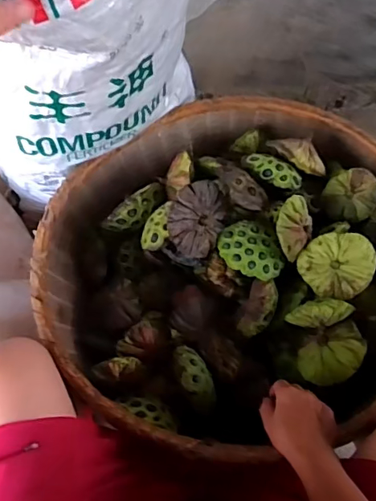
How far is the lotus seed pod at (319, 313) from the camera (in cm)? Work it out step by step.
Edges: (284, 317), (354, 311)
True size ≈ 10.7 cm
Size in pixels = √((354 − 284)² + (317 − 311)²) = 70 px
Focal length ≈ 490 px
Depth = focal length × true size / size in pixels = 490 × 10.7 / 70 = 74.9 cm
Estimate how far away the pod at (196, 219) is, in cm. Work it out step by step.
Edges: (196, 180), (196, 260)
True size ≈ 12.2 cm
Size in pixels = 260 − 180 = 80 px
Depth = focal length × true size / size in pixels = 490 × 12.2 / 80 = 74.7 cm
